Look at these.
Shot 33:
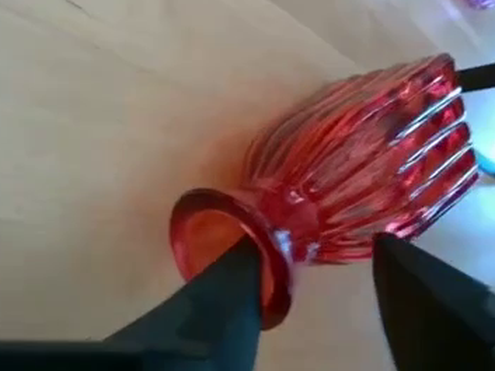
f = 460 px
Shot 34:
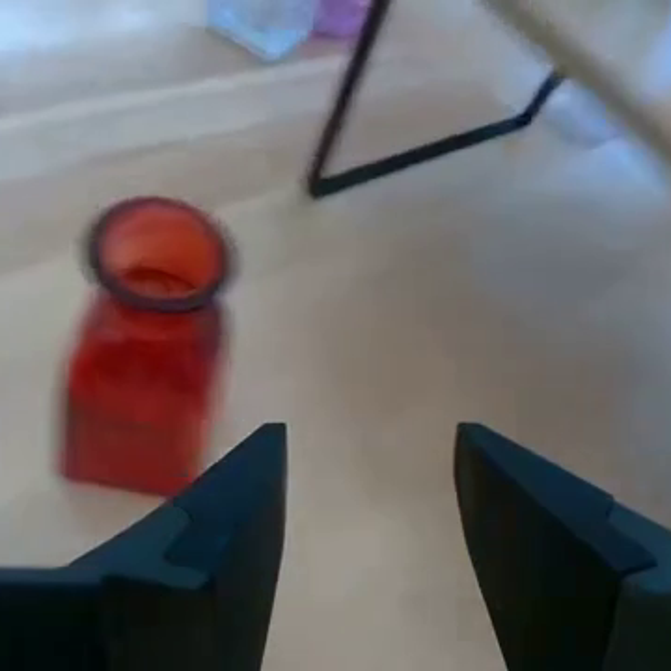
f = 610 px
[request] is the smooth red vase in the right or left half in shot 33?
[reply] right
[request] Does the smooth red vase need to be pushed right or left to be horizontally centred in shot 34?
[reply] right
